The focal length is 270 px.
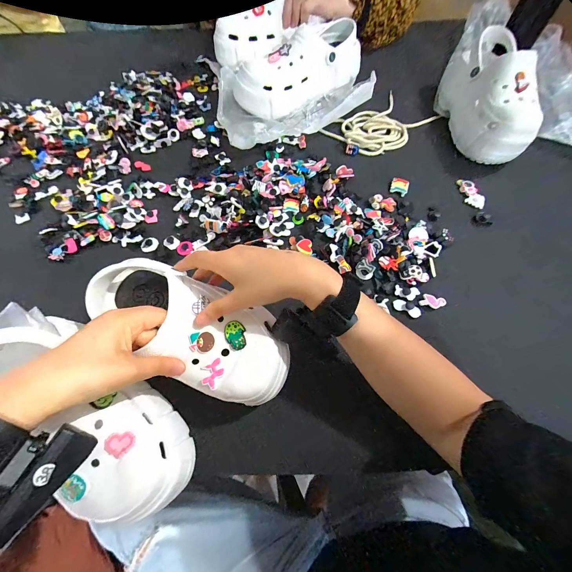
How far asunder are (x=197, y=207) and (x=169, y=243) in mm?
78

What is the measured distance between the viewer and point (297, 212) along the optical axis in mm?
450

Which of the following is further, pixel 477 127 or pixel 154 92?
pixel 154 92

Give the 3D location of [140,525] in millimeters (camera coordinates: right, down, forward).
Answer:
(-237, 390, 434)

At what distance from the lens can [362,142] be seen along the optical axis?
50.4 cm

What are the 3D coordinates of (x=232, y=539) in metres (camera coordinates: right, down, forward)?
(-0.084, 0.400, 0.421)

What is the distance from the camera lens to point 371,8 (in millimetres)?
582

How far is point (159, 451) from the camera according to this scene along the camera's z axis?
0.255 m

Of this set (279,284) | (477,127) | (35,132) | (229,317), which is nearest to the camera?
(279,284)

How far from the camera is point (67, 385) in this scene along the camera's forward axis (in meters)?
0.197

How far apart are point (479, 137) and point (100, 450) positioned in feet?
2.179

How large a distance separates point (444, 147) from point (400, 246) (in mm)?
253

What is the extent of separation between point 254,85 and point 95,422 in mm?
574

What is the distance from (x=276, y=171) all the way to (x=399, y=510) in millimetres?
577

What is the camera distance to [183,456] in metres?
0.276

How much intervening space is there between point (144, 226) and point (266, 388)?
346 mm

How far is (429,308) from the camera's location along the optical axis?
0.373 metres

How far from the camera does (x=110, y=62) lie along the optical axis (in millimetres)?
804

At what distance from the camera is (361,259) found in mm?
395

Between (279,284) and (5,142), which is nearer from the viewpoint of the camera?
(279,284)

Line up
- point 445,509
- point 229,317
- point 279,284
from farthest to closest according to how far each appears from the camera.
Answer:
point 445,509 → point 229,317 → point 279,284

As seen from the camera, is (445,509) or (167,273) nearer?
(167,273)

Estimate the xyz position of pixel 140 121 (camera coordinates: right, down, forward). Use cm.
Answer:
(-29.8, -33.5, 54.4)
